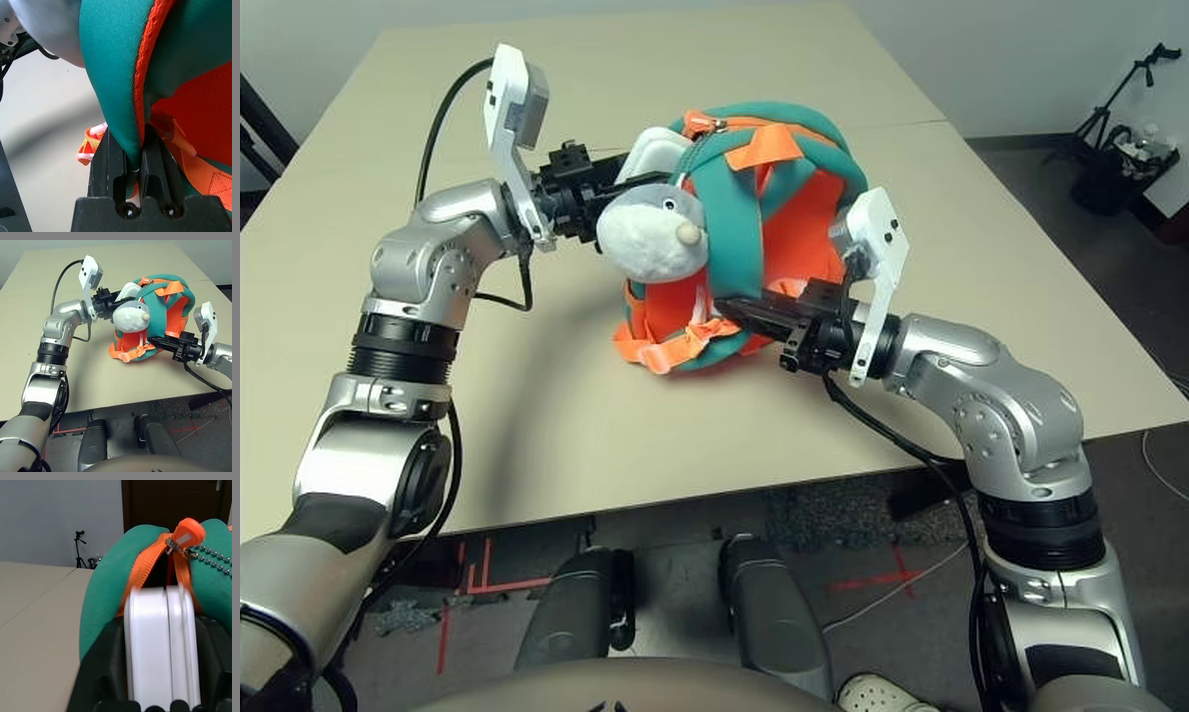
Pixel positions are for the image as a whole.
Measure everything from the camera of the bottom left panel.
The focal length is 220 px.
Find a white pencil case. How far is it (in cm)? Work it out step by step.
Location: (161, 640)
Edge pixels: (126, 651), (197, 646)
Apparent size = √((197 − 126)² + (651 − 646)²) = 71 px
Actual size ≈ 3.0 cm
Distance = focal length × actual size ÷ apparent size = 220 × 3.0 ÷ 71 = 9.3 cm
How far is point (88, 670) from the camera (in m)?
0.078
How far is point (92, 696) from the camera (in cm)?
7.0
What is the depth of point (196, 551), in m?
0.109
